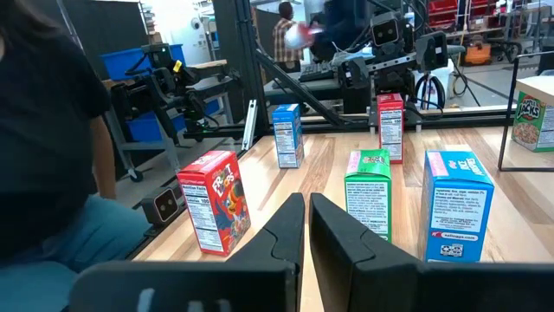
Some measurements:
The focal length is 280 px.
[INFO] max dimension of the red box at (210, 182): 128 mm
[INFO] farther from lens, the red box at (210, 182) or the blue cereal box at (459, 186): the red box
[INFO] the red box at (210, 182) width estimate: 78 mm
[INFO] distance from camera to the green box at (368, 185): 257 mm
